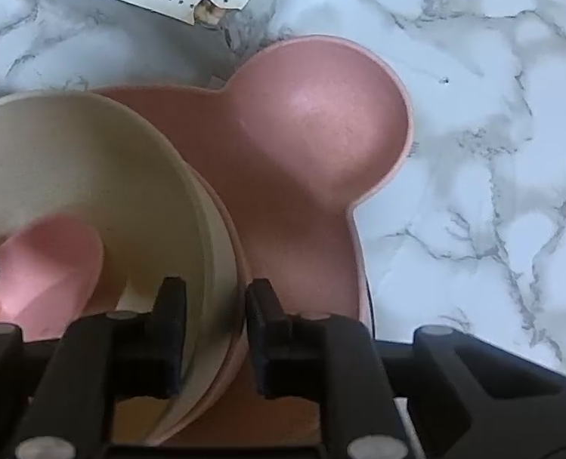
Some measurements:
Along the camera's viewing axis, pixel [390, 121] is 20.8 centimetres out.
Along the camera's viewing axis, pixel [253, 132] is 21.8 centimetres out.
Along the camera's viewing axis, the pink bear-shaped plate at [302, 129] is 22.0 centimetres out.
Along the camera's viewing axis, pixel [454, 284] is 24.0 centimetres out.
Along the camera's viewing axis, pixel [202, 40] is 25.1 centimetres out.
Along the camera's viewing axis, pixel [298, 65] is 21.5 centimetres out.
